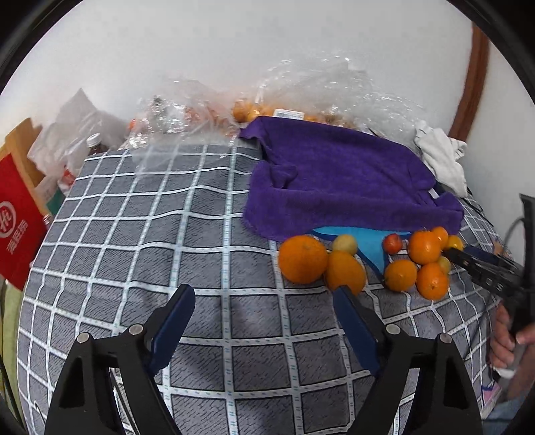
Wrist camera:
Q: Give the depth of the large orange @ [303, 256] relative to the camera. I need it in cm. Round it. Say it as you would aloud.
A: Fifteen centimetres
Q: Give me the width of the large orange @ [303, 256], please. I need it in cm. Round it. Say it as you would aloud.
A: Four centimetres
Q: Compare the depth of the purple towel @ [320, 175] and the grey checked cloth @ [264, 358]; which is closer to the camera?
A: The grey checked cloth
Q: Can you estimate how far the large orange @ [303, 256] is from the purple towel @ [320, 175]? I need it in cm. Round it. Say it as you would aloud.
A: Fifteen centimetres
